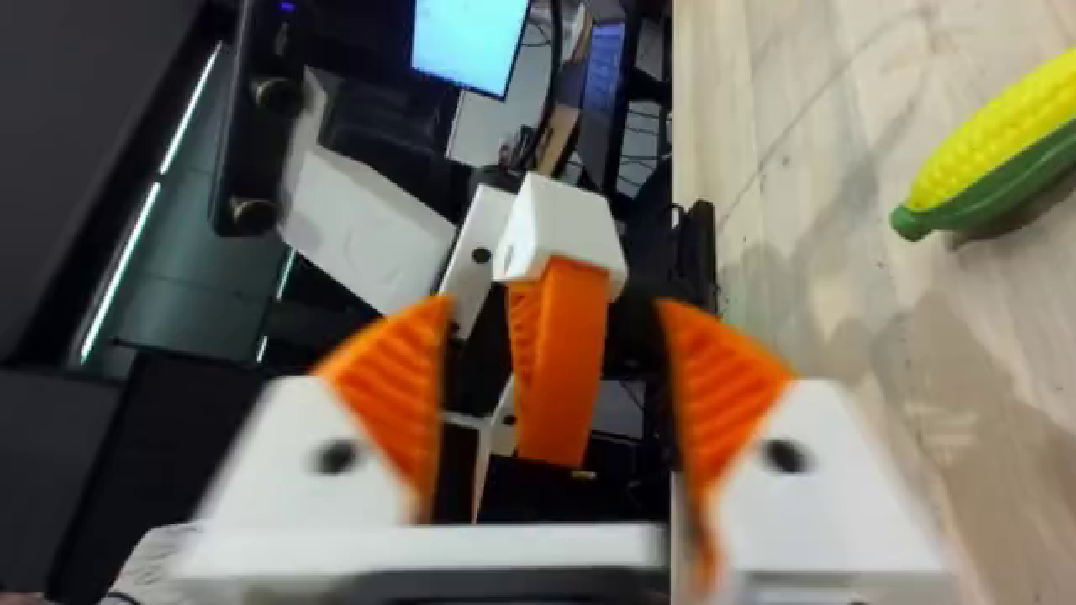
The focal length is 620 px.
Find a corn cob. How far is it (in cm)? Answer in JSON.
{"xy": [992, 153], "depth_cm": 20.4}
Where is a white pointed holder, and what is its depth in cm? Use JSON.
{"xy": [555, 237], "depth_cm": 16.0}
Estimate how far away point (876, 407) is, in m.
0.268
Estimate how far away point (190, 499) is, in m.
1.647
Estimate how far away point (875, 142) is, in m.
0.311
